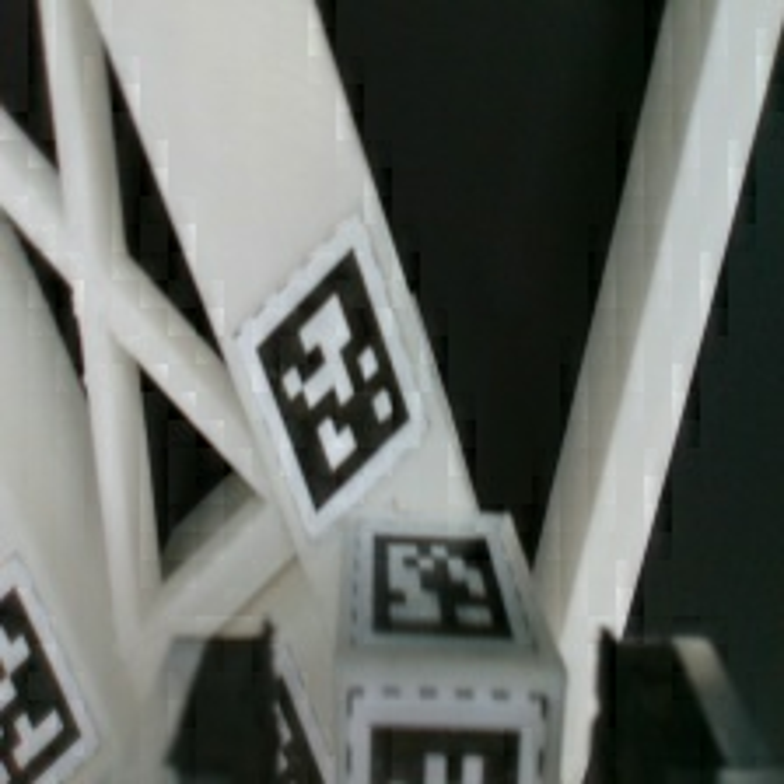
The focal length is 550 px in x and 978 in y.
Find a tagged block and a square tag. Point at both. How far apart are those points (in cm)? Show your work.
Tagged block: pixel (449, 666), depth ≈ 7.9 cm
Square tag: pixel (327, 365), depth ≈ 10.5 cm
Gap across the image ≈ 3.2 cm
Depth gap = 10.5 - 7.9 = 2.6 cm
Distance = √(gap across the image² + depth gap²) = √(3.2² + 2.6²) = 4.1 cm
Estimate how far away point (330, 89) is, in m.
0.10
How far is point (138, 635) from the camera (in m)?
0.12
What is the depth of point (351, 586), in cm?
9.2
